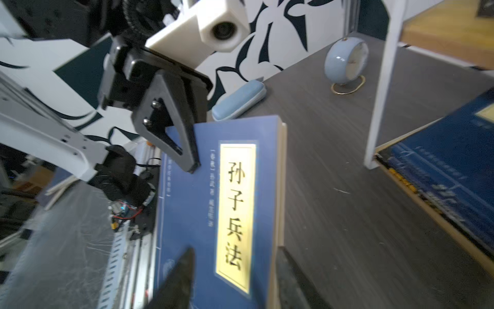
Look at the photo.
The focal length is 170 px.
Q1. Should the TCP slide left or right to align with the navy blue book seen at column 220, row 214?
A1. left

